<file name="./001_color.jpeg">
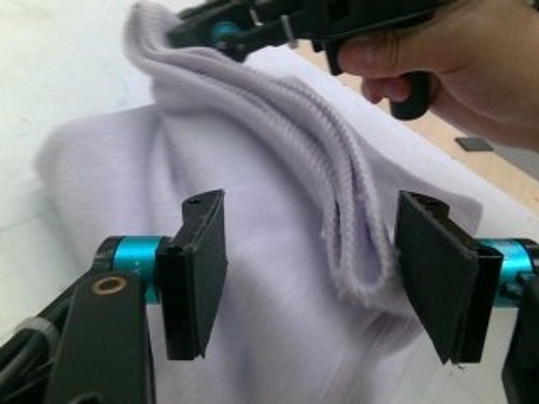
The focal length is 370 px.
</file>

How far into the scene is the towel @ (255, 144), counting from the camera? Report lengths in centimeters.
Depth: 14.8 centimetres.
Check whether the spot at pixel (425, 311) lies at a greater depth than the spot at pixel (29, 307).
No.
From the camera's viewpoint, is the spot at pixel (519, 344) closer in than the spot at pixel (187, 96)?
Yes.
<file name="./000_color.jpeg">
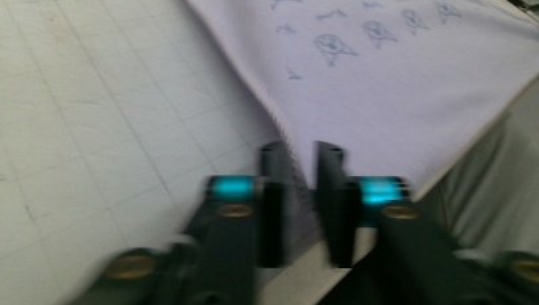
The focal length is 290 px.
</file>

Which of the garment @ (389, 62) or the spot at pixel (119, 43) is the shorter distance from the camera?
The spot at pixel (119, 43) is nearer the lens.
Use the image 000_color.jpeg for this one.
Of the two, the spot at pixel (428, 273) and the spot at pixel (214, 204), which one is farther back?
The spot at pixel (214, 204) is farther.
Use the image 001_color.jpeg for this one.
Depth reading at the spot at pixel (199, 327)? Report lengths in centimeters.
Roughly 7.5 centimetres.
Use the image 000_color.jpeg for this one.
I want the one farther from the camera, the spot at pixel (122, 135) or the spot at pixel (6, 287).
The spot at pixel (122, 135) is the more distant one.
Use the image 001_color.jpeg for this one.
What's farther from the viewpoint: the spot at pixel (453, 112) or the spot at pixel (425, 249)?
The spot at pixel (453, 112) is the more distant one.
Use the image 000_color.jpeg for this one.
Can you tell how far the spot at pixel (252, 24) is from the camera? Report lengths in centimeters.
About 16.5 centimetres from the camera.
